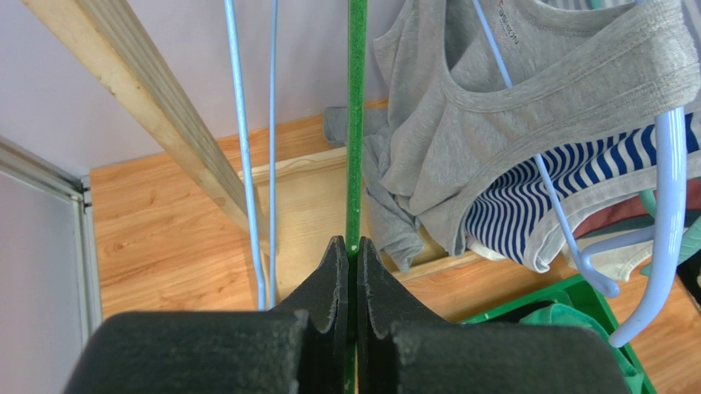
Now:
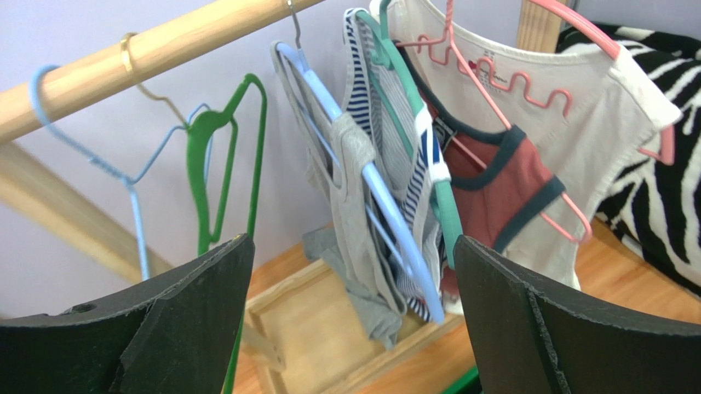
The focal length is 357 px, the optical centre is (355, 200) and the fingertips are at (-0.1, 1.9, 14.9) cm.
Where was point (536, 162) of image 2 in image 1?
out of view
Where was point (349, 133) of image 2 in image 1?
[673, 34]
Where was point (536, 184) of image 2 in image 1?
out of view
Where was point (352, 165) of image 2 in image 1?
[626, 92]
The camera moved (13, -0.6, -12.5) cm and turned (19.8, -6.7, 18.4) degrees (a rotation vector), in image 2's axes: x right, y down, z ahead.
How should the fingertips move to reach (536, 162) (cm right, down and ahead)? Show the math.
Match in image 1: out of view, so can't triangulate
Depth by eye ≈ 31.0 cm
Right of the camera ≈ 15.9 cm
Down from the camera ≈ -3.3 cm
From the fingertips = (right, down, depth) − fingertips = (15.9, -3.3, 31.0) − (-0.1, 1.9, 14.9) = (16.0, -5.2, 16.1) cm
Between the fingers? no
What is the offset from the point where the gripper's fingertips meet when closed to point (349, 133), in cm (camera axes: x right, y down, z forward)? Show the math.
Match in image 1: (673, 34)
Lens distortion: small
With the camera's turn undone = (673, 34) rotated by (-19.8, 6.7, -18.4) degrees = (653, 66)
Parallax in x = 653 − 349 = 304 px
Pixels from centre = 653 − 355 = 298 px
Depth = (focal length × move right − pixels from centre × move ahead) ÷ parallax = (357 × 13 − 298 × (-12.5)) ÷ 304 = (4641 − (-3725)) ÷ 304 = 8366 ÷ 304 = 27.5 cm
Right of the camera = (x − centre x) × depth ÷ focal length = (349 − 355) × 27.5 ÷ 357 = -0.5 cm
Down from the camera = (y − centre y) × depth ÷ focal length = (133 − 200) × 27.5 ÷ 357 = -5.2 cm
From the fingertips = (right, down, depth) − fingertips = (-0.5, -5.2, 27.5) − (-0.1, 1.9, 14.9) = (-0.4, -7.1, 12.6) cm
Between the fingers? no
